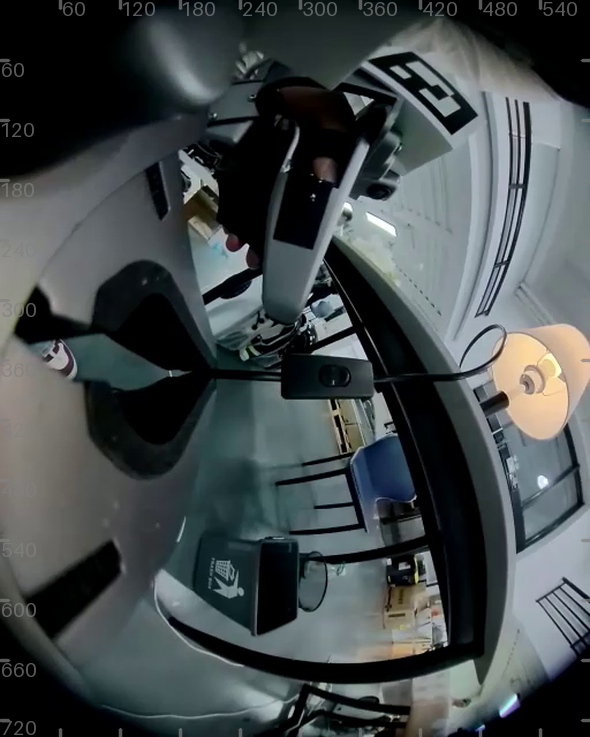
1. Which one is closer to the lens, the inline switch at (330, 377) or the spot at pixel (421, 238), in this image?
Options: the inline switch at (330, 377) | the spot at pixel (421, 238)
the inline switch at (330, 377)
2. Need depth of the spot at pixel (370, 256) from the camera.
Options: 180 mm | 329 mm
329 mm
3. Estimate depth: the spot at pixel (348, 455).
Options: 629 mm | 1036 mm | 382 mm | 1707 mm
1036 mm
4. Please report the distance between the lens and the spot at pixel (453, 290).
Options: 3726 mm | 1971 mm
1971 mm
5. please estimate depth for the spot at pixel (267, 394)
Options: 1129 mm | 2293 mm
1129 mm
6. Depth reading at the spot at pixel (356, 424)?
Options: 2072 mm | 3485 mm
2072 mm
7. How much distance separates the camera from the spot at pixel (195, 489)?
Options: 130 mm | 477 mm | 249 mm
477 mm
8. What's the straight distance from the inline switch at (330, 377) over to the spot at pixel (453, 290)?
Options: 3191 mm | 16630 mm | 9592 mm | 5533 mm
3191 mm
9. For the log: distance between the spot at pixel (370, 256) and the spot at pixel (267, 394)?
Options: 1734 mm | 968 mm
968 mm
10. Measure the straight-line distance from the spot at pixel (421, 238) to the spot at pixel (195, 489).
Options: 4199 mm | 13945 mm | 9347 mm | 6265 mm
4199 mm
